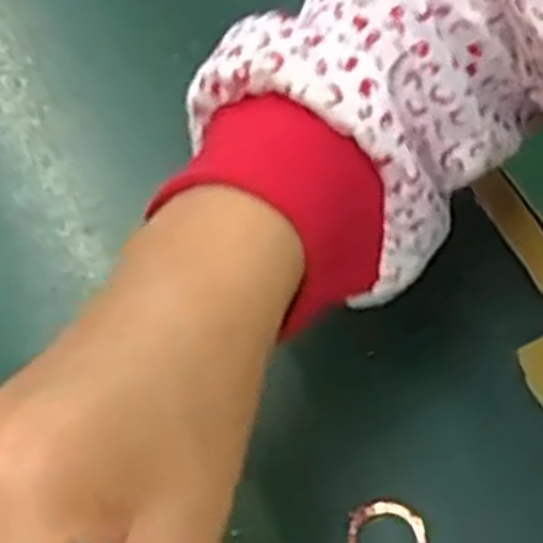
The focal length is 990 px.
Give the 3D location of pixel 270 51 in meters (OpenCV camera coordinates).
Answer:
(0.000, -0.068, 0.304)

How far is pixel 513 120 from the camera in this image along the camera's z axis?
1.222ft

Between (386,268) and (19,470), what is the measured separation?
0.495 ft

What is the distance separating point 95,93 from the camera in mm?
497

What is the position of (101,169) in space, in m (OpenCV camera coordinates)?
(-0.081, -0.049, 0.469)

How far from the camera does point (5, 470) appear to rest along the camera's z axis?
0.225 metres

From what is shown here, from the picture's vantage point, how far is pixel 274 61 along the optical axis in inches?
11.87

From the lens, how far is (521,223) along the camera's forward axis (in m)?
0.413

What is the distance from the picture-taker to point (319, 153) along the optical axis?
30.0 centimetres

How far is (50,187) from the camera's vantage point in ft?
1.526

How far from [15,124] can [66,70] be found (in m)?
0.041

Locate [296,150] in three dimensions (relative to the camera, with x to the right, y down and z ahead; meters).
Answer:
(0.008, -0.037, 0.301)

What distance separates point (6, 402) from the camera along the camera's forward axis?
0.243 meters

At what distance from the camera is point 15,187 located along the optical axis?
0.468 m
